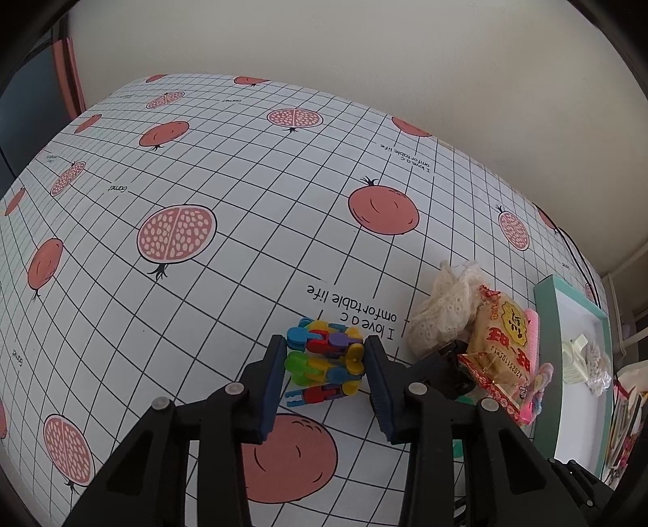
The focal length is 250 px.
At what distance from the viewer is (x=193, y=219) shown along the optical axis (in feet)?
0.591

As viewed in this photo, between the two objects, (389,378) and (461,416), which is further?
(389,378)

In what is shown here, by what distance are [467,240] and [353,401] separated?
0.625ft

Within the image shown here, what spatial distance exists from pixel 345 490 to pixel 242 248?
7.12 inches

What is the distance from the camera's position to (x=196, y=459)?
10.6 cm

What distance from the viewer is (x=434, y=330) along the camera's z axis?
0.442 ft

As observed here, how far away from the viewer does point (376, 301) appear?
0.571ft

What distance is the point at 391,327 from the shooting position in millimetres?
167

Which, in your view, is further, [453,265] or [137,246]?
[453,265]

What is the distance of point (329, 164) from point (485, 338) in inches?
8.22

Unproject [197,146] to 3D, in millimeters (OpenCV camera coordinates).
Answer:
(-139, -146, 223)

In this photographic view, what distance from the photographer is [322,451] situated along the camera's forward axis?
0.123 m

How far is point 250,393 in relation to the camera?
7.6 cm

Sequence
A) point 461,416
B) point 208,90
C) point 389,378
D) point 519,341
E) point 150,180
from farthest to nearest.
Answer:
1. point 208,90
2. point 150,180
3. point 519,341
4. point 389,378
5. point 461,416

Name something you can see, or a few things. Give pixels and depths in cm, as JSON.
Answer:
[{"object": "colourful block toy", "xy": [325, 360], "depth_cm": 12.0}]

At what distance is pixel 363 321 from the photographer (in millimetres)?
166

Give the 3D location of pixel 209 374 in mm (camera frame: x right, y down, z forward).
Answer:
(-70, 58, 133)
